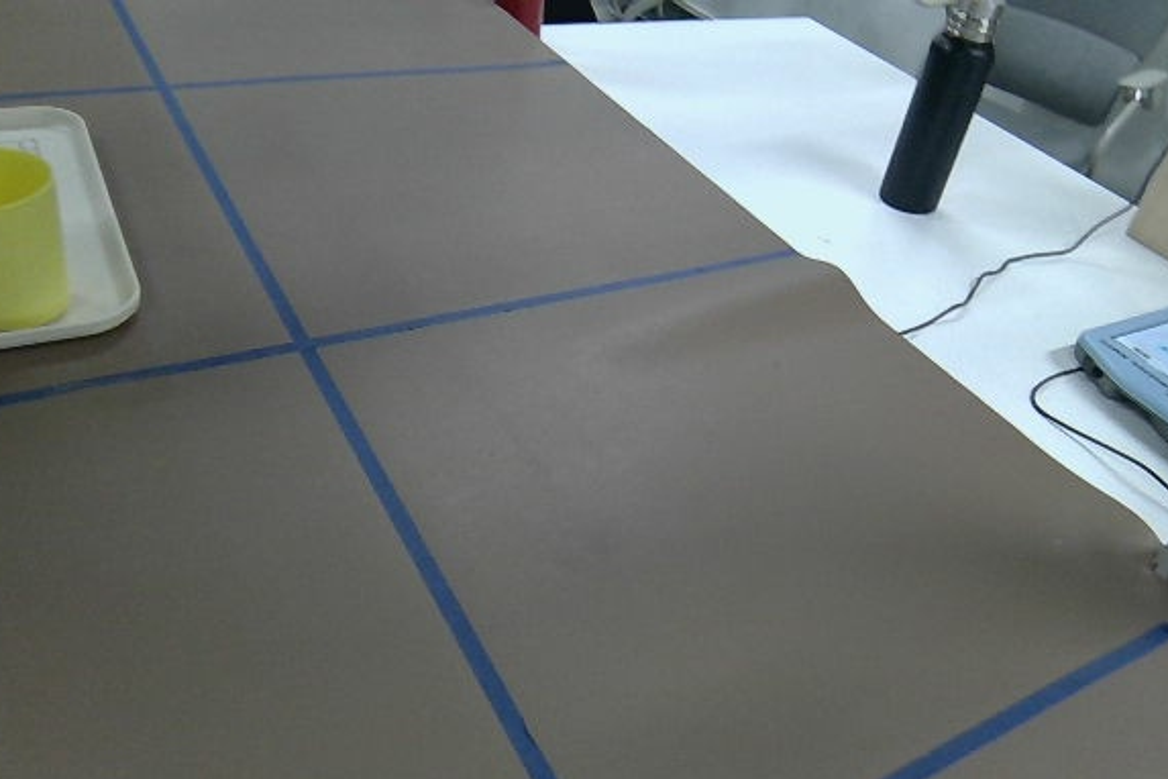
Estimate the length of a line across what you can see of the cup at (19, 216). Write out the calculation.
Physical span ~ 10.1 cm
Edge pixels: (19, 149), (19, 327)
Apparent span = 327 - 149 = 178 px
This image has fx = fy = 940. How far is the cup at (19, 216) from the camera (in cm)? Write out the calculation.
Depth = focal length * physical span / apparent span = 940 * 10.1 / 178 = 53.3 cm
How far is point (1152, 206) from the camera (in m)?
1.101
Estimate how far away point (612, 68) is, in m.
1.287
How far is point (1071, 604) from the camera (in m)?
0.514
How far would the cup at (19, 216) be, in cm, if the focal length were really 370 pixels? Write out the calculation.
Depth = focal length * physical span / apparent span = 370 * 10.1 / 178 = 21.0 cm
